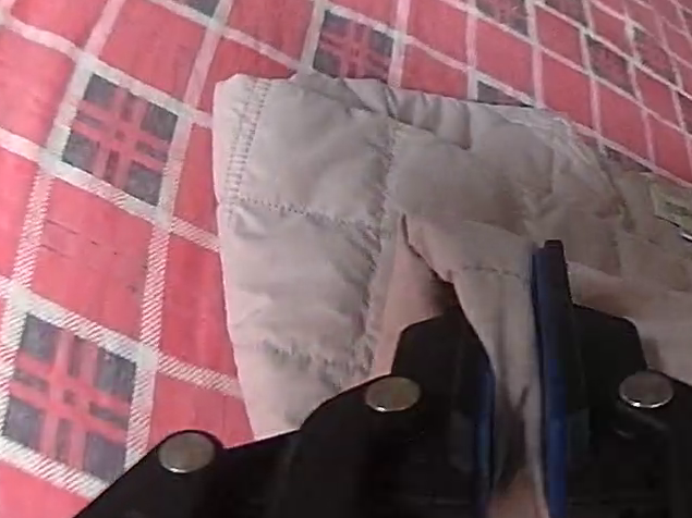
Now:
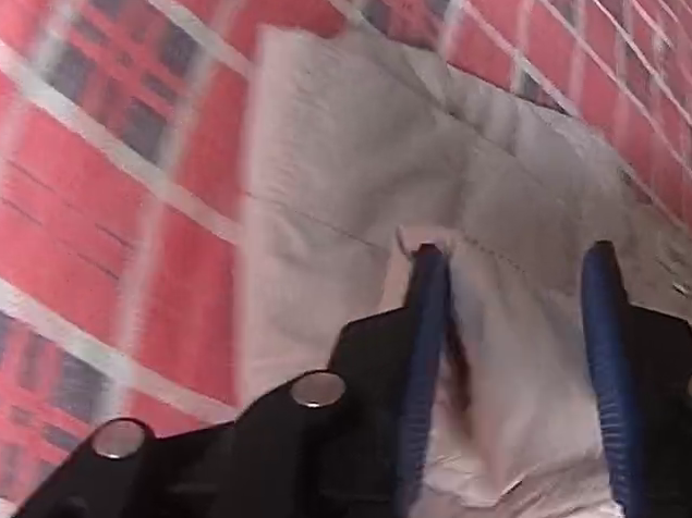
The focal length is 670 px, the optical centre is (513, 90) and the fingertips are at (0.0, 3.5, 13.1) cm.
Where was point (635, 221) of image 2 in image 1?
[624, 186]
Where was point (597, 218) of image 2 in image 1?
[570, 188]
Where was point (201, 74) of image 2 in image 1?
[180, 135]
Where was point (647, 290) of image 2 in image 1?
[648, 246]
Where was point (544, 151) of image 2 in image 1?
[500, 140]
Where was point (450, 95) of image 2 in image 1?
[391, 106]
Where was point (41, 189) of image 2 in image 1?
[70, 234]
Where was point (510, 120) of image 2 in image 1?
[461, 119]
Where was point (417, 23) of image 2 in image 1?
[364, 63]
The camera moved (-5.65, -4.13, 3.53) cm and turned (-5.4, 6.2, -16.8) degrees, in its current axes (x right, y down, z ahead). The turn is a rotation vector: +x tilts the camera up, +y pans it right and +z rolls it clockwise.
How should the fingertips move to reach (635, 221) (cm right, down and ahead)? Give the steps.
Same point in image 1: (624, 186)
Lens distortion: small
With the camera's turn undone = (624, 186) rotated by (5.4, -6.2, 16.8) degrees = (528, 139)
Disparity in x = 528 - 635 = -107 px
Pixels from centre = 528 - 513 = 15 px
Depth = (focal length · move right - pixels from centre · move ahead) / disparity = (670 · (-5.65) - 15 · 3.53) / (-107) = (-3785.5 - 52.95) / (-107) = -3838.45 / (-107) = 35.9 cm
Right of the camera ≈ 6.7 cm
Down from the camera ≈ 7.2 cm
Offset = (right, down, depth) - fingertips = (6.7, 7.2, 35.9) - (0.0, 3.5, 13.1) = (6.7, 3.7, 22.8) cm
If I closed now, would that point be between the fingertips? no
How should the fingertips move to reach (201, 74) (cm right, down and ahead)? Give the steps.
Same point in image 1: (180, 135)
Lens distortion: noticeable, but triangulation still works here
With the camera's turn undone = (180, 135) rotated by (5.4, -6.2, 16.8) degrees = (94, -42)
Disparity in y = -42 - 74 = -116 px
Pixels from centre = -42 - 90 = -132 px
Depth = (focal length · move down - pixels from centre · move ahead) / disparity = (670 · (-4.13) - (-132) · 3.53) / (-116) = (-2767.1 - (-465.96)) / (-116) = -2301.14 / (-116) = 19.8 cm
Right of the camera ≈ -10.0 cm
Down from the camera ≈ -0.5 cm
Offset = (right, down, depth) - fingertips = (-10.0, -0.5, 19.8) - (0.0, 3.5, 13.1) = (-10.0, -4.0, 6.7) cm
If I closed now, would that point be between the fingertips? no
